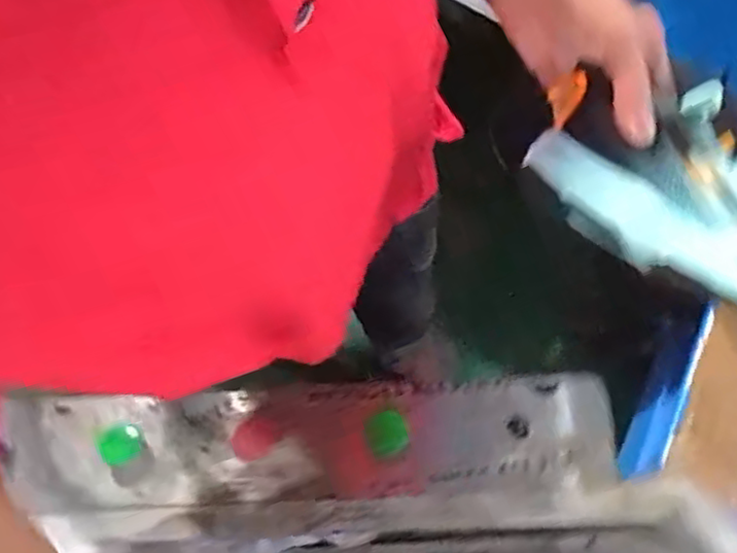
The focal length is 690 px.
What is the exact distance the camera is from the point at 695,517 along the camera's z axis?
616 millimetres

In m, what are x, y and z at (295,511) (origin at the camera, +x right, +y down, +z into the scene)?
(-0.061, 0.204, 0.626)

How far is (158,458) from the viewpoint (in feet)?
2.205

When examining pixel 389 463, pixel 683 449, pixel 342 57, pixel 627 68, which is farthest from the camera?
pixel 683 449

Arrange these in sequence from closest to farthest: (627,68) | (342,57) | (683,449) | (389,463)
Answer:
(342,57) < (627,68) < (389,463) < (683,449)

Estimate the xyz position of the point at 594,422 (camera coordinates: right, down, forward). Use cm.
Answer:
(21.9, 14.1, 65.9)

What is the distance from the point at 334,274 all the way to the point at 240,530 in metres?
0.339

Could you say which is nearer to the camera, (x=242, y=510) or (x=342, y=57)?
(x=342, y=57)

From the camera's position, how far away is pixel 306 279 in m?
0.390

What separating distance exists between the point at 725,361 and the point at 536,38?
29.91 inches

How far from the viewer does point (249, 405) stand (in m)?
0.686

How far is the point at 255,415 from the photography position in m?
0.680

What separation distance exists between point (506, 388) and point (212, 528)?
0.295 meters

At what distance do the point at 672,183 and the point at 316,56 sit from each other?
241 mm

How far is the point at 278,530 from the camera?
63.8 cm

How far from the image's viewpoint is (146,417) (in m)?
0.689

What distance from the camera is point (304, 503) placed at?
623 millimetres

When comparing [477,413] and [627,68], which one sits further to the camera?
[477,413]

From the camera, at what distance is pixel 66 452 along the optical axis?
68.8cm

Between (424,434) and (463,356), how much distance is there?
0.754 m

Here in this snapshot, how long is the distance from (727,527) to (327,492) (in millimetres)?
361

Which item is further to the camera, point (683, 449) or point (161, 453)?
point (683, 449)

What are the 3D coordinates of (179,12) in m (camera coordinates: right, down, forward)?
(-0.059, -0.083, 0.221)
